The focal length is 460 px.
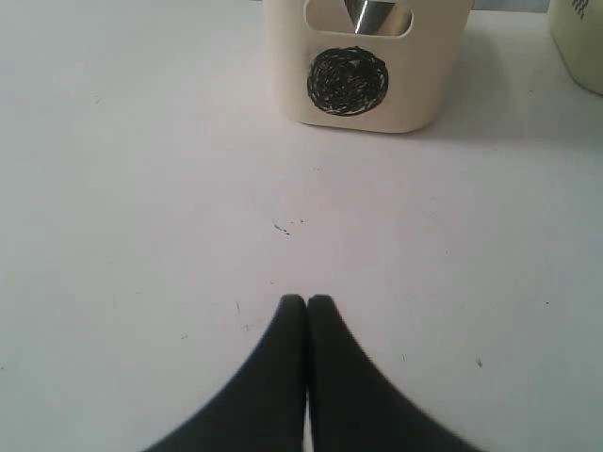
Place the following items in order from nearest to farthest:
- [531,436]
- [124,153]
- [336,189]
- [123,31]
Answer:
[531,436]
[336,189]
[124,153]
[123,31]

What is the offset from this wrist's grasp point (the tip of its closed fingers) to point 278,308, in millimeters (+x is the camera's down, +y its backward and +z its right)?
(30, -159, -15)

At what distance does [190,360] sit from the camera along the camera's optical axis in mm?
255

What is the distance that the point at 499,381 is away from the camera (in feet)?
0.816

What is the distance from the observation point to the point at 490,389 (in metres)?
0.246

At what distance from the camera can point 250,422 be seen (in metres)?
0.065

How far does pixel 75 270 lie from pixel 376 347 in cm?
19.6

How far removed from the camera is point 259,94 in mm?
478

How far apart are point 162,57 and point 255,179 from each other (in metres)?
0.250

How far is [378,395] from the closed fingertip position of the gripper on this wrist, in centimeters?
4.8

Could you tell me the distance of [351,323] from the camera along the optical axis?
0.899 ft

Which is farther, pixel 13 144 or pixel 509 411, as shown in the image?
pixel 13 144

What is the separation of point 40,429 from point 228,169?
0.720ft

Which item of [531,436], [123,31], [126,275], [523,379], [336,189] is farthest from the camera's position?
[123,31]

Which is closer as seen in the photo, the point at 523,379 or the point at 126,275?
the point at 523,379

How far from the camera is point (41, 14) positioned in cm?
62.9

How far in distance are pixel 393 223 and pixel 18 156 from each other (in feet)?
1.031

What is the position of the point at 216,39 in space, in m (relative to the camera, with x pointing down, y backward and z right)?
(-0.207, -0.579, -0.104)

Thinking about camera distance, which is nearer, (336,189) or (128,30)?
(336,189)

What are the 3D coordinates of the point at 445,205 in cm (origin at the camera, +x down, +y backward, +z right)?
(0.0, -35.5, 11.1)

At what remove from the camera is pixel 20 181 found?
370mm

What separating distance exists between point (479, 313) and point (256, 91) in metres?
0.311

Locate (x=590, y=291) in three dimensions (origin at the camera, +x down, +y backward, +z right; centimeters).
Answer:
(5.5, -29.6, 18.4)

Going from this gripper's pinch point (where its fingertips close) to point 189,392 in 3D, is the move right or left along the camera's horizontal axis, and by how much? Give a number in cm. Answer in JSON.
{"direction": "left", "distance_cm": 5.9}

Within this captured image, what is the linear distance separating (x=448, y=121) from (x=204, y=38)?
0.320 meters

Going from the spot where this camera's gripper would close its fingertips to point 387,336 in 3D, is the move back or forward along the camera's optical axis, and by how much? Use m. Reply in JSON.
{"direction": "forward", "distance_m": 0.148}

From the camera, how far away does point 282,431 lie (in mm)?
63
